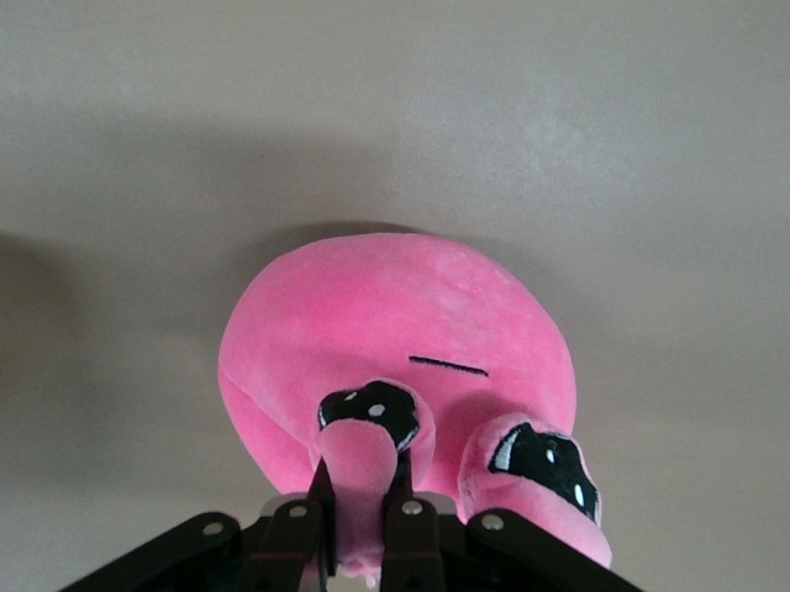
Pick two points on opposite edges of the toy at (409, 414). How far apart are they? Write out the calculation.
True size: about 15.5 cm
Endpoints: (247, 448), (573, 380)
Size in the image = sqrt((573 - 247)^2 + (448 - 380)^2) = 333 px
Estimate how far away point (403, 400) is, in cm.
16.3
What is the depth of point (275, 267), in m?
0.22
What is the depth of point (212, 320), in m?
0.31
